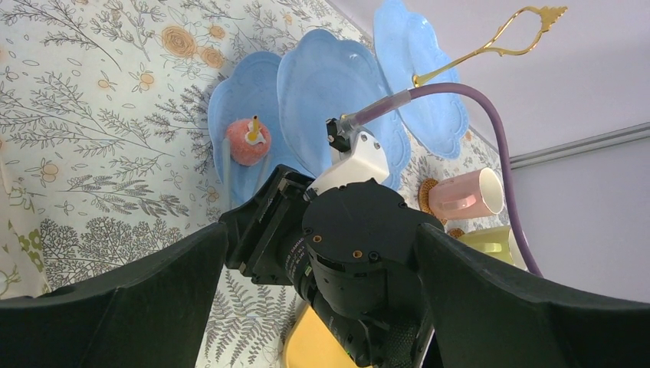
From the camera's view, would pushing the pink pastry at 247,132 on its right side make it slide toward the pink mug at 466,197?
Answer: no
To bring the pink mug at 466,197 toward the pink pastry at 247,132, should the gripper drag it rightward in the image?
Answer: no
